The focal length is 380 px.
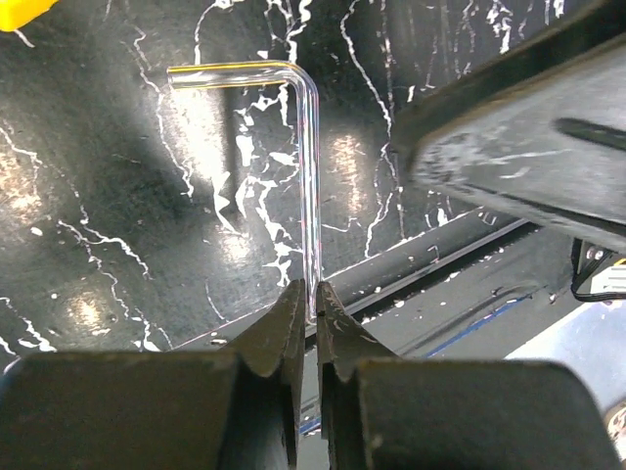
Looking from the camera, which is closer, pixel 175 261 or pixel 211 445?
pixel 211 445

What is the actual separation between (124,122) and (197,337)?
112 millimetres

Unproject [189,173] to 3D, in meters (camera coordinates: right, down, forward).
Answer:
(-0.057, -0.029, 0.172)

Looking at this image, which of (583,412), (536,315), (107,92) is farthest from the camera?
(536,315)

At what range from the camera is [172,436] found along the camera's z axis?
0.034 m

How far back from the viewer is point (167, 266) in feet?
0.598

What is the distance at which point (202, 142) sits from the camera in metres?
0.170

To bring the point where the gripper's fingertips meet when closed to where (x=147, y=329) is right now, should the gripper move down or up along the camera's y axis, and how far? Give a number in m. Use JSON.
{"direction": "down", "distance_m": 0.026}

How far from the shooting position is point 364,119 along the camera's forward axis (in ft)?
0.669

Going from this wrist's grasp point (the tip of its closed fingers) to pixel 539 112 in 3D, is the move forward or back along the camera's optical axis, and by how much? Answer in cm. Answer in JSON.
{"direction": "back", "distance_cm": 6.2}

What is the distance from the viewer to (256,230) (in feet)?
0.647

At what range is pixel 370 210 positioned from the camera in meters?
0.227

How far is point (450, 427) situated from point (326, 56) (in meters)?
0.183

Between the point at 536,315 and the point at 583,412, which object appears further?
the point at 536,315

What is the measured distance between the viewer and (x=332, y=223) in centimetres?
21.7

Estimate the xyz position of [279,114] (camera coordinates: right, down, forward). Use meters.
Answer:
(-0.017, -0.059, 0.182)

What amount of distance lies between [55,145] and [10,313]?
0.074 metres

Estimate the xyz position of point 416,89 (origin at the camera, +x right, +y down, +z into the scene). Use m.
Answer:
(0.057, -0.083, 0.212)

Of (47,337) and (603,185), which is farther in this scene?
(47,337)

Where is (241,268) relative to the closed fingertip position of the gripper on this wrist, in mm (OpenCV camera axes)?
(-37, -3, 52)

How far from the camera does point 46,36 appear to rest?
0.134m

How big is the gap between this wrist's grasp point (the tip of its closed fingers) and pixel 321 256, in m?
0.073

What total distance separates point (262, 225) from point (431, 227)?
0.120m

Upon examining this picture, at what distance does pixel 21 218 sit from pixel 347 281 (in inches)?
6.63

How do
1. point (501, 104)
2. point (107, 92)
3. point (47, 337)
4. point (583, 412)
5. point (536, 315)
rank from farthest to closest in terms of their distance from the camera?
point (536, 315) → point (47, 337) → point (107, 92) → point (501, 104) → point (583, 412)

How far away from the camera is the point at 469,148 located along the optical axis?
0.093 m

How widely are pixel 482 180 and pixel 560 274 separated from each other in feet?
1.030
